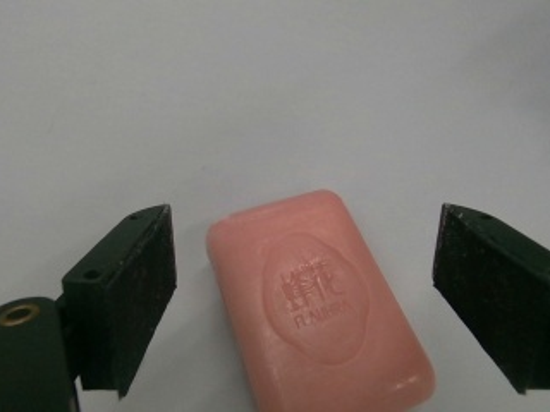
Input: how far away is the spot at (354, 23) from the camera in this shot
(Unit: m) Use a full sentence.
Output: The camera is separated from the spot at (354, 23) by 0.243 m.
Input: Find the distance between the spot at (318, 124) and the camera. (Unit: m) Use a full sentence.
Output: The camera sees the spot at (318, 124) at a depth of 0.194 m.
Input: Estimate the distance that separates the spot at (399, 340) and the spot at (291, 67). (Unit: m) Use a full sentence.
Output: In the real scene, the spot at (399, 340) and the spot at (291, 67) are separated by 0.162 m, point to point.
